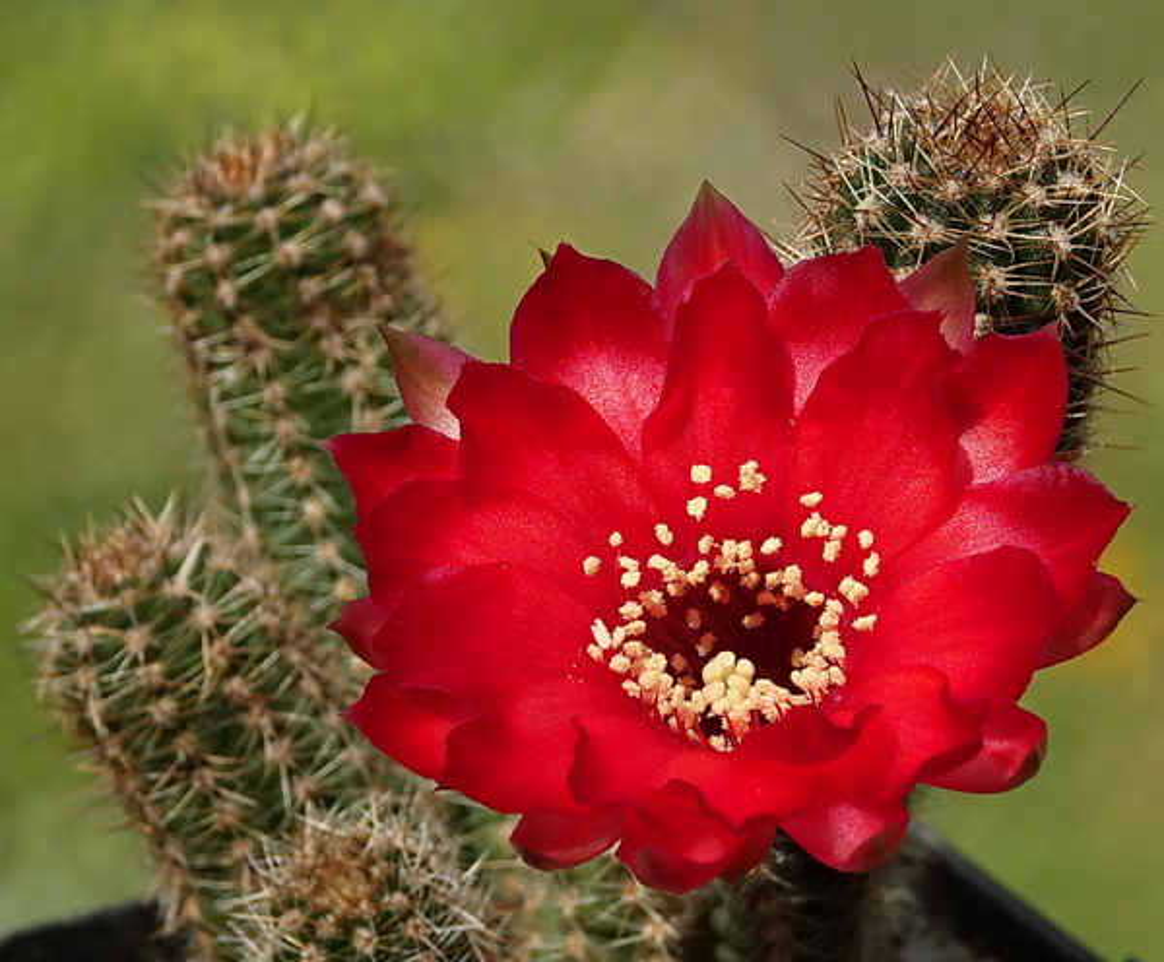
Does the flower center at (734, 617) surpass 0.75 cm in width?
Yes
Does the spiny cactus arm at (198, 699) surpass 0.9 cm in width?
Yes
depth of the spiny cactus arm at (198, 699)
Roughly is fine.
Around 17 cm.
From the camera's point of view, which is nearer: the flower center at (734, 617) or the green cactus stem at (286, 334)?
Going with the flower center.
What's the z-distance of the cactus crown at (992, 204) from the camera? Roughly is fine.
It's about 14 cm away.
